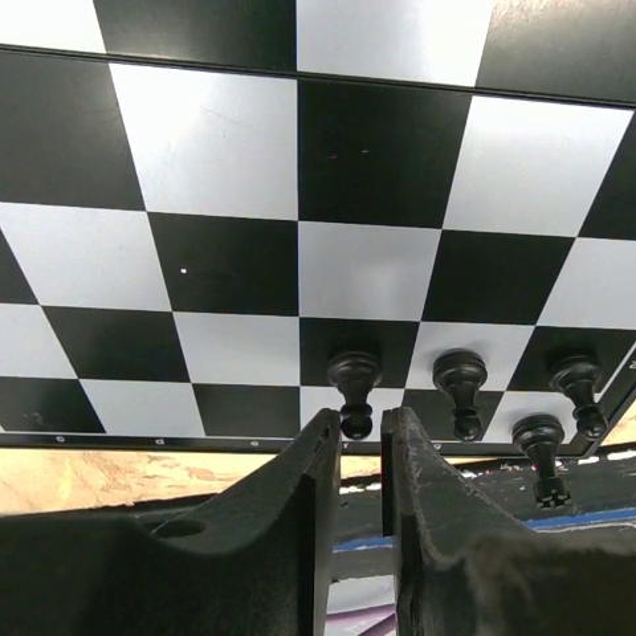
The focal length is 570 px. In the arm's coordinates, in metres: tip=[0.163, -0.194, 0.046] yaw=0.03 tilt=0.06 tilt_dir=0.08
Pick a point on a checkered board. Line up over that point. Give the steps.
Checkered board: at (131, 228)
Where the gripper would land: (368, 374)
Offset right in the image ≈ -0.049 m
Offset up in the image ≈ 0.049 m
Image right, in the arm's axes = (cos(yaw), sin(yaw)) = (cos(0.03), sin(0.03)) = (1.000, 0.030)
Image up, in the arm's axes = (-sin(yaw), cos(yaw)) = (-0.030, 1.000)
Move = offset right × image right + offset up × image up = -0.049 × (1.000, 0.030) + 0.049 × (-0.030, 1.000) = (-0.050, 0.048) m
Target = tip + move = (0.163, -0.194) + (-0.050, 0.048) = (0.113, -0.146) m
Length of the move = √((-0.050)² + 0.048²) = 0.069 m
Lined up before the move (within 0.02 m)? 0.069 ≥ 0.02, so no
